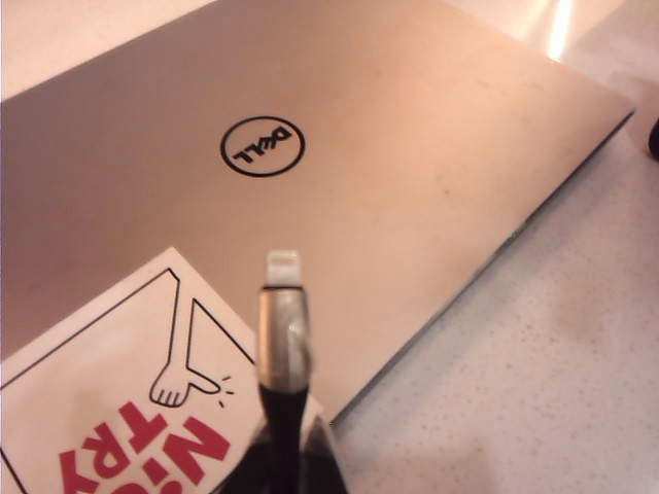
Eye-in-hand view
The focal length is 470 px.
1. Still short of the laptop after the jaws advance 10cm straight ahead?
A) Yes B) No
A
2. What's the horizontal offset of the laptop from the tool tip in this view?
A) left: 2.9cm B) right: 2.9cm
B
